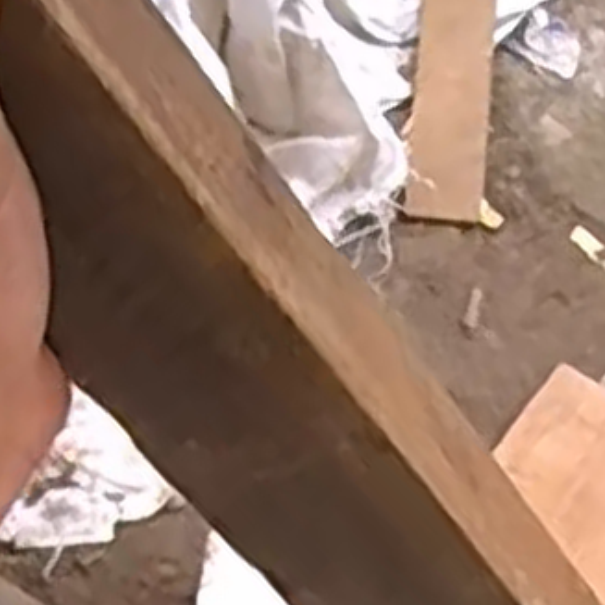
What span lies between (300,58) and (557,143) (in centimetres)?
23.7

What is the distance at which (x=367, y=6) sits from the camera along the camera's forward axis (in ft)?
3.762

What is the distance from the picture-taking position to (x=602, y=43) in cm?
115.2

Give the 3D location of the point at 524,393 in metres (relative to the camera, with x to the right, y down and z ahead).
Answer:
(0.154, 0.062, 0.970)

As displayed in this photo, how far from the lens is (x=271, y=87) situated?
1018 millimetres

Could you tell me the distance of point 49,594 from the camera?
0.929 meters

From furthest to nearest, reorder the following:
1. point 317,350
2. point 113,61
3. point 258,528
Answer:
point 258,528 > point 317,350 > point 113,61

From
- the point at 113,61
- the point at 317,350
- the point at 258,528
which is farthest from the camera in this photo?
the point at 258,528

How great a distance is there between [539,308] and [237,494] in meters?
0.703

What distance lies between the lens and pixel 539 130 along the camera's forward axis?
1.108m

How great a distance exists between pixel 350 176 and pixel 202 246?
0.760m

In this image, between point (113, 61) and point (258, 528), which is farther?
point (258, 528)

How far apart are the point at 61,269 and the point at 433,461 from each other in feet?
0.362

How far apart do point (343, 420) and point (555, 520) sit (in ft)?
2.067

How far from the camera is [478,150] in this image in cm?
109.2

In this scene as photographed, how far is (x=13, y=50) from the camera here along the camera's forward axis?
250 mm

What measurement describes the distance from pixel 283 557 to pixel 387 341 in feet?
0.208

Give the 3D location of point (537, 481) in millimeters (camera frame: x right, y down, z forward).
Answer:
(155, 118, 930)

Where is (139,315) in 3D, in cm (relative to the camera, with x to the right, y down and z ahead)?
(-3.4, 0.3, 28.9)

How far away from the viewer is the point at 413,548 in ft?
1.139

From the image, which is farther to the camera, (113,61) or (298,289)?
(298,289)

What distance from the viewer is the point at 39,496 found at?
944 millimetres

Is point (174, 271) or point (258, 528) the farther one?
point (258, 528)
